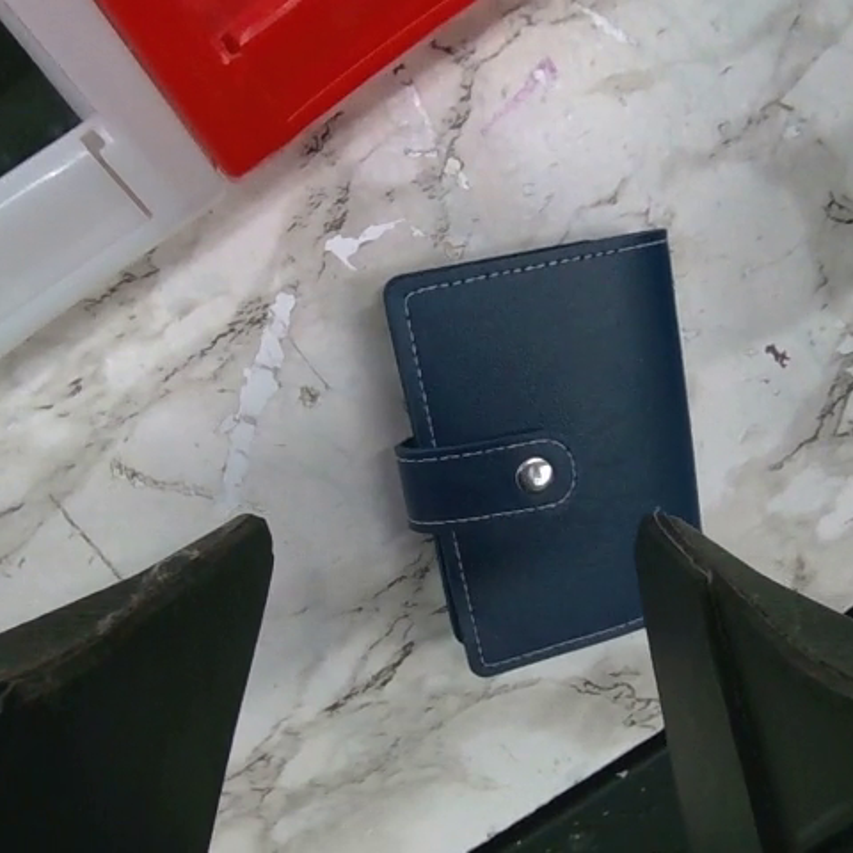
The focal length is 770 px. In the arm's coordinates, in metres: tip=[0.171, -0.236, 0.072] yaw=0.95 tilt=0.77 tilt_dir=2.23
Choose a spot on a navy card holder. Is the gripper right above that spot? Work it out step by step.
Navy card holder: at (546, 457)
Where the gripper would land: (416, 489)
Gap right in the image ≈ 0.032 m
Gap up in the image ≈ 0.007 m
Image right, in the arm's axes = (cos(yaw), sin(yaw)) = (cos(0.95), sin(0.95)) = (0.582, 0.813)
Image up, in the arm's axes = (-sin(yaw), cos(yaw)) = (-0.813, 0.582)
Move = gap right × image right + gap up × image up = 0.032 × (0.582, 0.813) + 0.007 × (-0.813, 0.582) = (0.013, 0.030) m
Goal = tip + move = (0.171, -0.236) + (0.013, 0.030) = (0.184, -0.206) m
Length of the move = √(0.013² + 0.030²) = 0.033 m
Lined up (within 0.02 m)? 0.033 ≥ 0.02, so no
